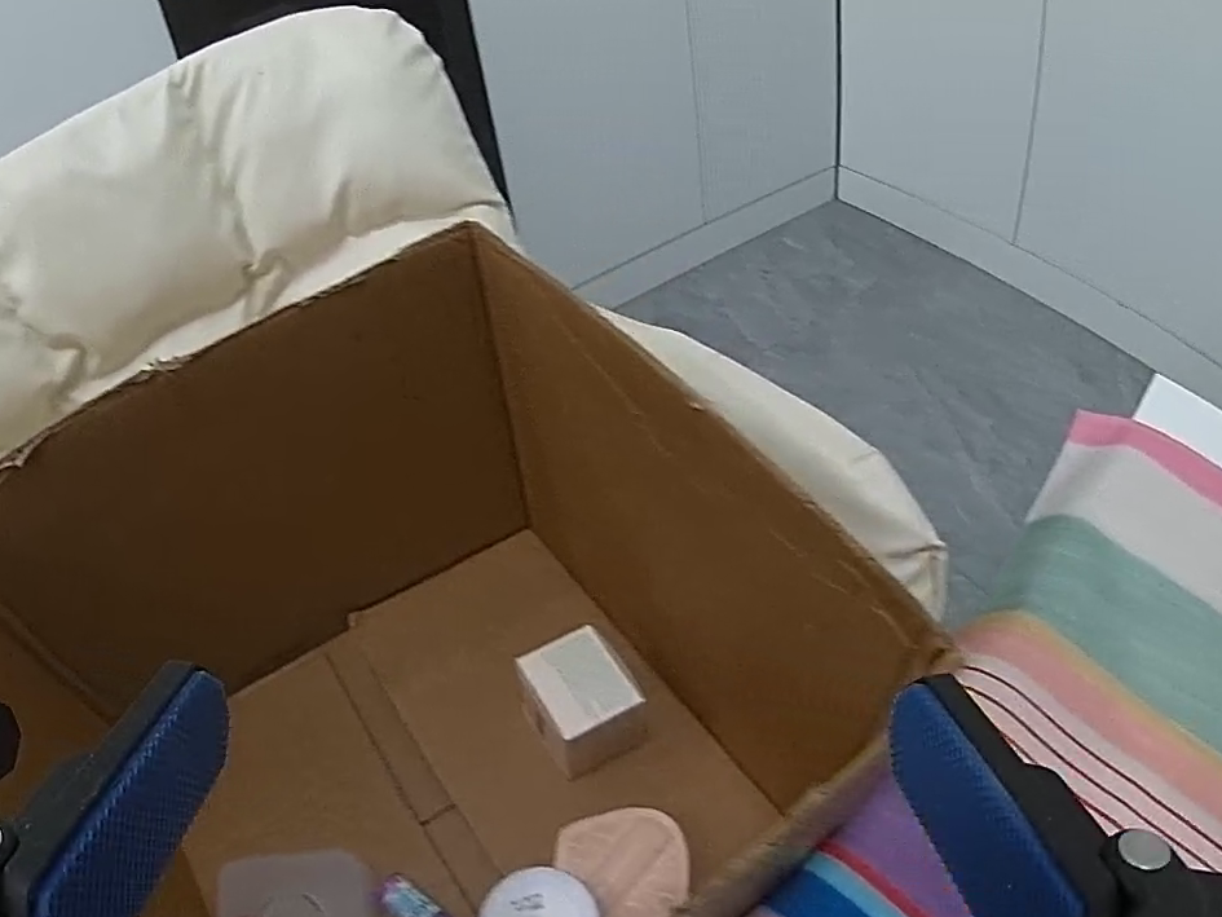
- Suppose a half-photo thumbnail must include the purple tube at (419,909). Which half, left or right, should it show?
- left
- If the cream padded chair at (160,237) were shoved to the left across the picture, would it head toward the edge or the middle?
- the edge
